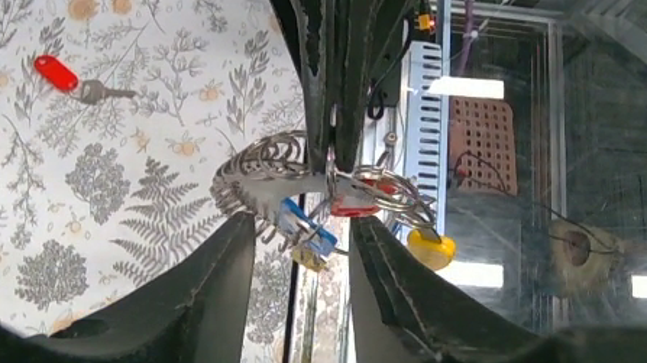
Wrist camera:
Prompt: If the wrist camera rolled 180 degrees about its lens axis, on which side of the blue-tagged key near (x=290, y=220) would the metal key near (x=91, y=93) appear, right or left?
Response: Right.

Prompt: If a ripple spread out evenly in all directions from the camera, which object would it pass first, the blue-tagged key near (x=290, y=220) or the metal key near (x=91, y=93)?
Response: The blue-tagged key.

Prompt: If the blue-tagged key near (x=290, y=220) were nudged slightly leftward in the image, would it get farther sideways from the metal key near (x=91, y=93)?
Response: No.

